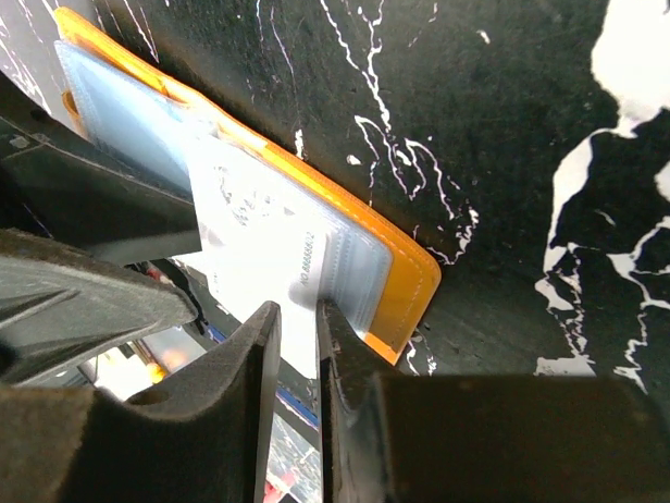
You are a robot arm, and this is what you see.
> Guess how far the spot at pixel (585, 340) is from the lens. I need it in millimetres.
94 millimetres.
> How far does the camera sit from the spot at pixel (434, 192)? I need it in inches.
3.9 inches.
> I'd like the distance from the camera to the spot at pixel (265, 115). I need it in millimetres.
124 millimetres.
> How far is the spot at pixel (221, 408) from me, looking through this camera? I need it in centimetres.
7.2 centimetres.
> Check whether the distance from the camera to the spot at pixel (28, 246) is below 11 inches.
Yes.
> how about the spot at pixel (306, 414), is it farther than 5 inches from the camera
Yes.
